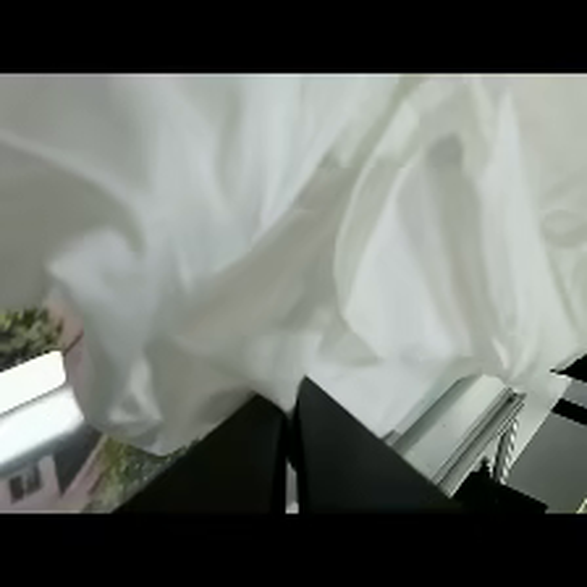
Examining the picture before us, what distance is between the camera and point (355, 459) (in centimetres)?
12.3

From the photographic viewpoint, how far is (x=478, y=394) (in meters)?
0.639

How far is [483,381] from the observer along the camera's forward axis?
25.25 inches

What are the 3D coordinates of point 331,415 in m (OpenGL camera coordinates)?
(0.013, -0.025, -0.141)

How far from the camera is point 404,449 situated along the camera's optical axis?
1.681ft

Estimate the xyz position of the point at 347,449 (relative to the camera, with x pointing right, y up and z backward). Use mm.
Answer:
(15, -29, -127)

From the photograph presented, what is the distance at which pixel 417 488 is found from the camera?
114 millimetres

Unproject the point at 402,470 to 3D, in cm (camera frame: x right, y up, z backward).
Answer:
(2.4, -3.2, -12.0)

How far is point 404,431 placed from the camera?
0.504 meters

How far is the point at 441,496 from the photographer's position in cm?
11.1

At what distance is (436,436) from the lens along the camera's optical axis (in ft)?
1.878

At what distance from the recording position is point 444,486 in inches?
23.32
